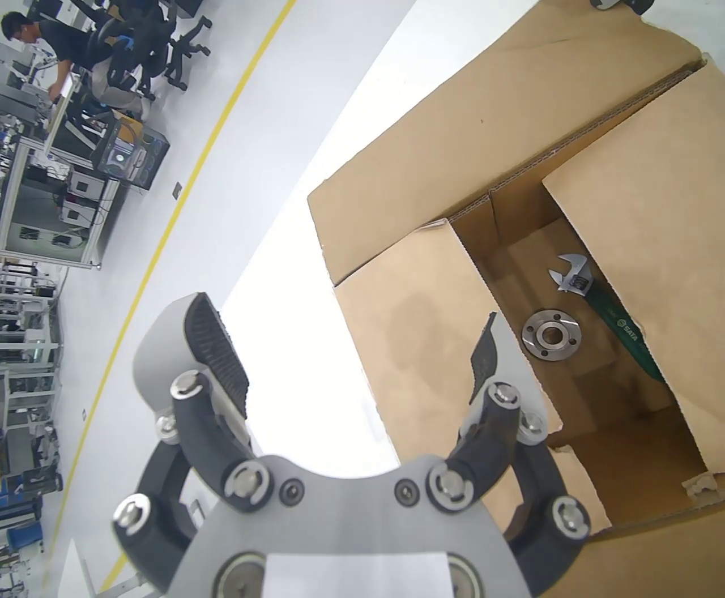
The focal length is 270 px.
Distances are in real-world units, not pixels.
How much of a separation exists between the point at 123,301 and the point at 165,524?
317.1 centimetres

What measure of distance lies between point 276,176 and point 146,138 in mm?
1596

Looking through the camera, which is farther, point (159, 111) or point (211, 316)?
point (159, 111)

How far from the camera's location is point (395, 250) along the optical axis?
0.746 feet

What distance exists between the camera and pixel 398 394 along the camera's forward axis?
214 mm

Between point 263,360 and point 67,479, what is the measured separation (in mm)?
4908

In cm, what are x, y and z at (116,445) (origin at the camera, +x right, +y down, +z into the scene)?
(-213.6, 129.1, 229.9)

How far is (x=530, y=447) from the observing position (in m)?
0.080

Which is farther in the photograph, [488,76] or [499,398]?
[488,76]

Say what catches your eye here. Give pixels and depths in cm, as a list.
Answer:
- green-handled adjustable wrench (601, 301): 26.0 cm
- round silver metal flange (551, 334): 28.7 cm

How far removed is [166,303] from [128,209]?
1372mm

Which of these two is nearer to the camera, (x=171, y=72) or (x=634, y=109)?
(x=634, y=109)

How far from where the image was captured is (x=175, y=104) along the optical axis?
7.476ft

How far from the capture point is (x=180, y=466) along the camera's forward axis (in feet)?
0.256

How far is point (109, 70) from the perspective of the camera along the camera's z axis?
81.39 inches

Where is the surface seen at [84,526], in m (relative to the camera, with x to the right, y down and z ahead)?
(-3.081, 2.569, 2.713)

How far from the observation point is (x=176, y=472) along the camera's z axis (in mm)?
76

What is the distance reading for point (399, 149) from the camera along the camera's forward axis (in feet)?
0.764
